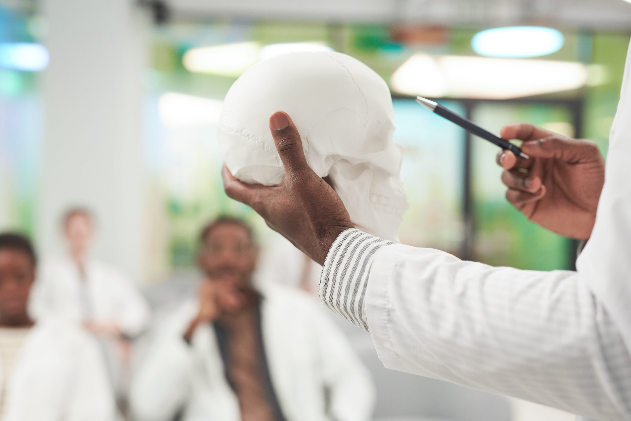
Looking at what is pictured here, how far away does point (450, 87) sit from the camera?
4.98 metres

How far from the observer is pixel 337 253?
24.7 inches

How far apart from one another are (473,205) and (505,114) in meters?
0.98

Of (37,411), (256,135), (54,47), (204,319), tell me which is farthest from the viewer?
(54,47)

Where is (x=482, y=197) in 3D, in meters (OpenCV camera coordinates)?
(1.69, -0.13, 5.15)

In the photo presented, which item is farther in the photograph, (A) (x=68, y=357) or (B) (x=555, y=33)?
(B) (x=555, y=33)

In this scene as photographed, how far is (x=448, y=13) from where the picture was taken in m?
4.70

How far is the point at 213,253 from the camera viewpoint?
2.38 metres

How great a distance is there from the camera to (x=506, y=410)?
208cm

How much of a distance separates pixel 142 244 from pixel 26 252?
7.96ft

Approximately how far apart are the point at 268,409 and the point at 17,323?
3.72 feet

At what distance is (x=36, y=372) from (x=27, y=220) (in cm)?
304

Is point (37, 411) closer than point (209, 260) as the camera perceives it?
Yes

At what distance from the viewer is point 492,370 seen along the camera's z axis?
529mm

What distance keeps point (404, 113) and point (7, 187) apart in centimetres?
368

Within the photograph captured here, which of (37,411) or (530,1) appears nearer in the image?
(37,411)

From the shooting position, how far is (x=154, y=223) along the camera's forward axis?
4.79 meters

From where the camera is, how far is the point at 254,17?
4.73m

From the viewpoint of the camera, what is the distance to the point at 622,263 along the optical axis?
0.49m

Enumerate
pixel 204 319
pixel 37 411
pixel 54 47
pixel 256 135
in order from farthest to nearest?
pixel 54 47 > pixel 204 319 > pixel 37 411 > pixel 256 135

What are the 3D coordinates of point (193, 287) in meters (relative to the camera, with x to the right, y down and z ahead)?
(-0.96, 0.61, 4.04)

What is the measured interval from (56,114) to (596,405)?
4.47 m

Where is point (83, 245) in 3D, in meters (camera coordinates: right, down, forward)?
(-1.77, 0.27, 3.89)
